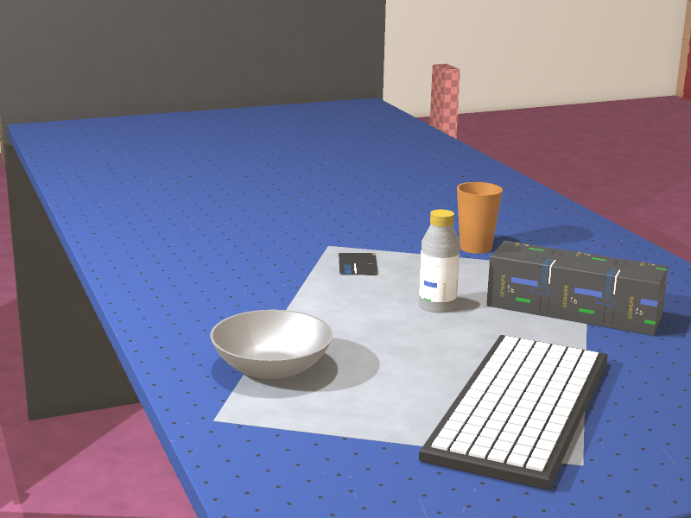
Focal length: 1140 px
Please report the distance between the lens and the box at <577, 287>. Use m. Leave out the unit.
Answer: 1.43
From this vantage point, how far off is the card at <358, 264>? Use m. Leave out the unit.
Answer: 1.62
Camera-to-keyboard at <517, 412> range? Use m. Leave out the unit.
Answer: 1.19
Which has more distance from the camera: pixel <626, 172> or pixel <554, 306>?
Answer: pixel <626, 172>
